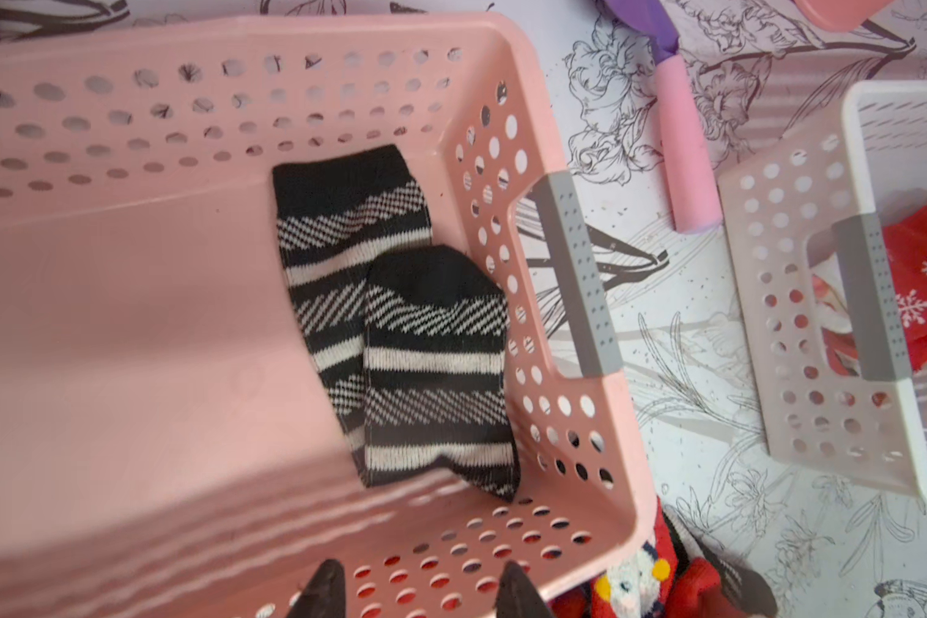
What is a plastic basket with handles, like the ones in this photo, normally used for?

It is normally used for storing and carrying household items.

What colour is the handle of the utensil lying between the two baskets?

Pink

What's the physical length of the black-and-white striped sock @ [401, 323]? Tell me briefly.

Maybe 15.8 cm.

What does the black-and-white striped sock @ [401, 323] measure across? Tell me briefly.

10.5 cm, roughly.

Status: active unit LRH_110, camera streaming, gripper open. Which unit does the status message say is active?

The active unit is LRH_110.

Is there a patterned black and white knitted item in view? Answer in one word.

Yes

